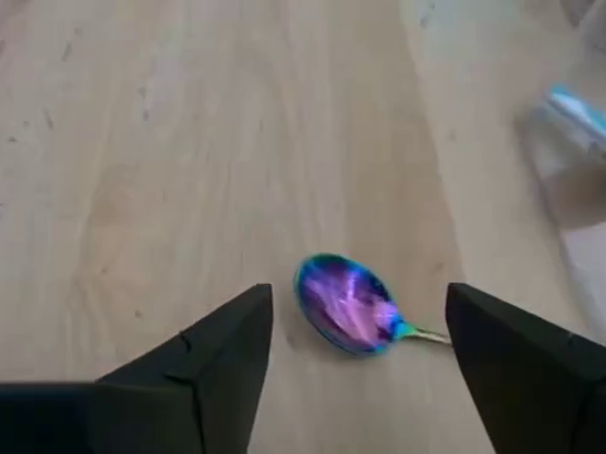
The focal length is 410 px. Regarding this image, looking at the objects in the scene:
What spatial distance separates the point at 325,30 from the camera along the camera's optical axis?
0.752 ft

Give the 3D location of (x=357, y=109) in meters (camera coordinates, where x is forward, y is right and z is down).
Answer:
(0.203, 0.028, -0.059)

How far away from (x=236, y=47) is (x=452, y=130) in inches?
4.68

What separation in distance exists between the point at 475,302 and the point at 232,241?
3.60 inches

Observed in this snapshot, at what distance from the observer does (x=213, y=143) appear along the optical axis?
0.174 meters

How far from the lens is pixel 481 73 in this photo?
0.242m

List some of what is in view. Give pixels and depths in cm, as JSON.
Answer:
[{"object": "purple iridescent spoon", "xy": [346, 303], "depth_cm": 13.7}]

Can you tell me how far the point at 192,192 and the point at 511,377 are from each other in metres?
0.126

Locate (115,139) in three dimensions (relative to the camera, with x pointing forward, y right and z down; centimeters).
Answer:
(16.5, -7.5, -3.5)

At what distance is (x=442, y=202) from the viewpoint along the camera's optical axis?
0.184m

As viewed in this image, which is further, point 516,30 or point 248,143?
point 516,30

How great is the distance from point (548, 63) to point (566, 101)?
63 mm

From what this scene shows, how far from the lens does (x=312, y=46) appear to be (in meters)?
0.221

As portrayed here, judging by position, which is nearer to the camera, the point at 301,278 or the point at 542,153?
the point at 301,278

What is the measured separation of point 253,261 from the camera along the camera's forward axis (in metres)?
0.151

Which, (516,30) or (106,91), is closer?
(106,91)

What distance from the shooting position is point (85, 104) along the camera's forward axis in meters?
0.171

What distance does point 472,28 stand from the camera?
0.264 m
